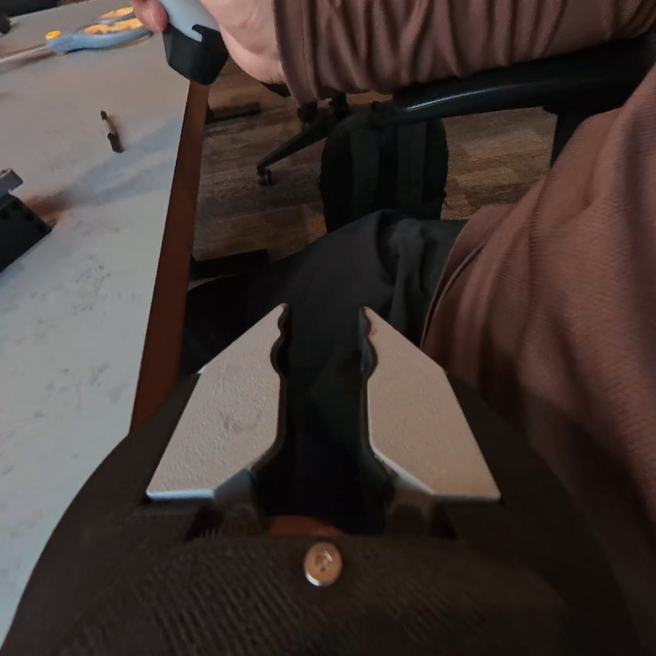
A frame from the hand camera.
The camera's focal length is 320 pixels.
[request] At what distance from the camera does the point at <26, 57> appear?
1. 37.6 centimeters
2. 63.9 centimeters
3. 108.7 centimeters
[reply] 1
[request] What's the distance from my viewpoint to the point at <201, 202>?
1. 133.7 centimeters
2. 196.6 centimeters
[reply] 1
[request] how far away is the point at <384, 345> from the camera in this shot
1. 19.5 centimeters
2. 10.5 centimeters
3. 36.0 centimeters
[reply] 2
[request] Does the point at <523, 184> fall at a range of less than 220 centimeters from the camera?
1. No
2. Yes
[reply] 2
